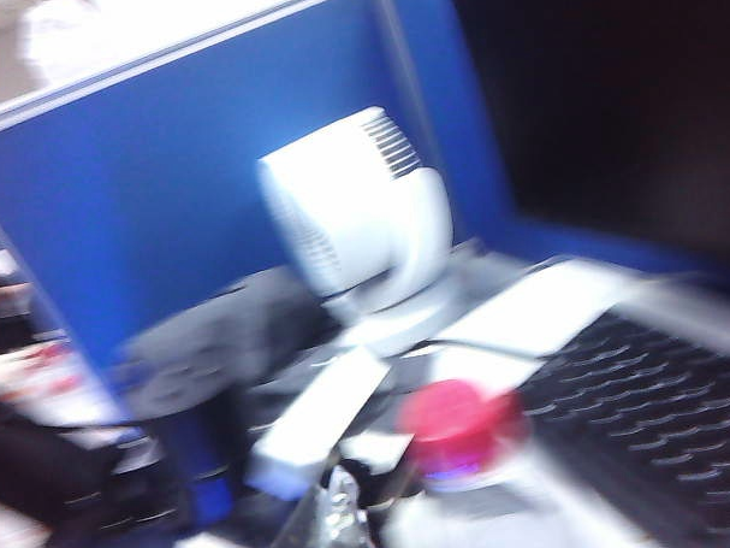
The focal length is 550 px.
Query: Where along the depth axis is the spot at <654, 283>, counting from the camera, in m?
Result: 0.546 metres.
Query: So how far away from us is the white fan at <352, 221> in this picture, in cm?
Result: 59.4 centimetres.
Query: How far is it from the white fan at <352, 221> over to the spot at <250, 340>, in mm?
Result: 168 millimetres.
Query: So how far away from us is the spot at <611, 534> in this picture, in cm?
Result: 34.2 centimetres.
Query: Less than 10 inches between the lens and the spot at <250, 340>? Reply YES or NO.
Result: NO.
